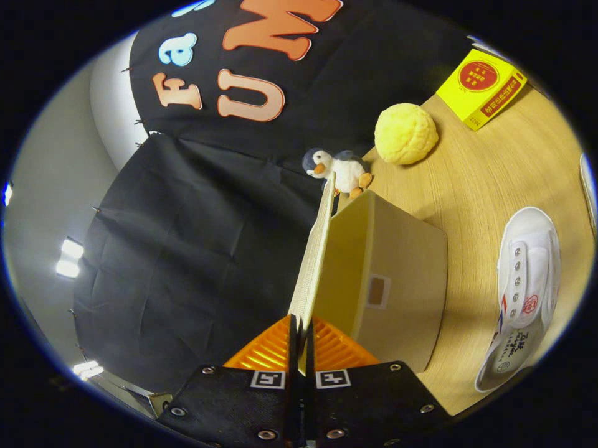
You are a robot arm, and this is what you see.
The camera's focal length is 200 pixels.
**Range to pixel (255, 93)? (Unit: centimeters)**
63.0 cm.

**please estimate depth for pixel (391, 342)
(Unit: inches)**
6.3 in.

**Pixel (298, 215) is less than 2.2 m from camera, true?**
Yes.

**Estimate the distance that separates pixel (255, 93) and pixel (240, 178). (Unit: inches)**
21.6 in.

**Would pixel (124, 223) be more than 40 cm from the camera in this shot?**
Yes.

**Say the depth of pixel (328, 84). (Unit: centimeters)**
52.3 cm.

